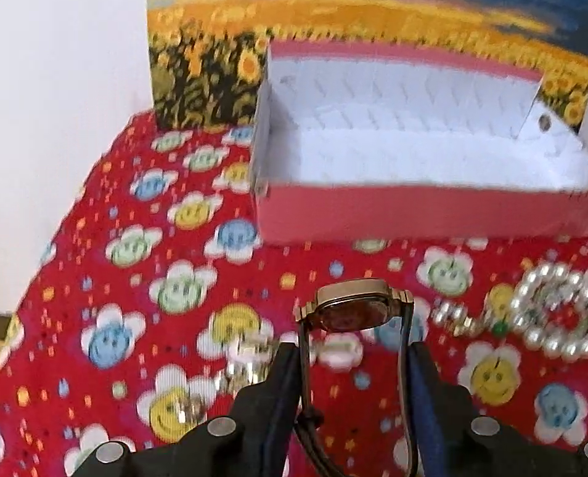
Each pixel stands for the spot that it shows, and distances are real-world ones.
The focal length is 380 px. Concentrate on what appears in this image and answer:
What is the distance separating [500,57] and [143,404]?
429mm

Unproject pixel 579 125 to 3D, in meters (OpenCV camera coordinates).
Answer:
(0.346, -0.149, 0.359)

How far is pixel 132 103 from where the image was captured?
1.390 feet

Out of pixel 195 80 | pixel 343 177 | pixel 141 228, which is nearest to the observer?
pixel 141 228

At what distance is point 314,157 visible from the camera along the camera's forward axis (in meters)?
0.323

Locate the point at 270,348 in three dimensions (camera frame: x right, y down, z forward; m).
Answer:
(-0.013, 0.056, 0.187)

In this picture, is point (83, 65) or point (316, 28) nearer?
point (316, 28)

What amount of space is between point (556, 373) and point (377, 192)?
15.0cm

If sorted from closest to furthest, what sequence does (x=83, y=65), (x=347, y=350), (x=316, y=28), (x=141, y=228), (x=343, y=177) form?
(x=347, y=350)
(x=141, y=228)
(x=343, y=177)
(x=316, y=28)
(x=83, y=65)

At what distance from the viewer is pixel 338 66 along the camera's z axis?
321 mm

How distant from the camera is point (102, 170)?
1.061ft

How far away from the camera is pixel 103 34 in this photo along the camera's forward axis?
360mm

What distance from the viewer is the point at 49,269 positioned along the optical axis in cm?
23.6

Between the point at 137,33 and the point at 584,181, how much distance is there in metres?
0.486

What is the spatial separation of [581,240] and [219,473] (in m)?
0.311

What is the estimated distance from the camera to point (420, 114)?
1.178 ft

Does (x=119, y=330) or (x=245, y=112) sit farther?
(x=245, y=112)

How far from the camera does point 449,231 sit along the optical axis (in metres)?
0.240

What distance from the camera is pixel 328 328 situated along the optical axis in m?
0.130

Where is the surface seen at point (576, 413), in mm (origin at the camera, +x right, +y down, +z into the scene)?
(148, 95, 146)

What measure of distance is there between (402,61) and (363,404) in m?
0.292

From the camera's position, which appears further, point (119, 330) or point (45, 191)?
point (45, 191)

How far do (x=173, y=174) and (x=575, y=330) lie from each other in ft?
1.073
